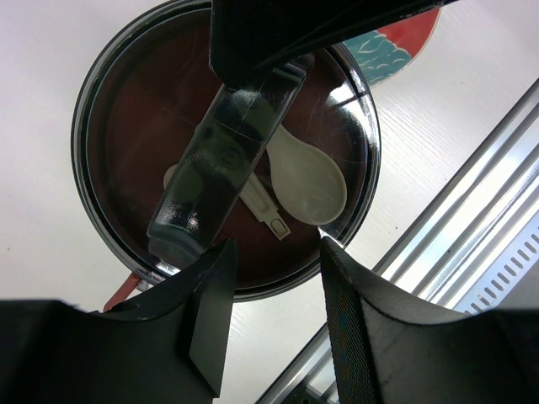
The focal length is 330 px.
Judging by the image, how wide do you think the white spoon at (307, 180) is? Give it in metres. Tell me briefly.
The white spoon at (307, 180) is approximately 0.042 metres in width.

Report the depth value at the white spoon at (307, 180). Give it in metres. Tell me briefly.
The z-distance from the camera to the white spoon at (307, 180) is 0.159 metres.

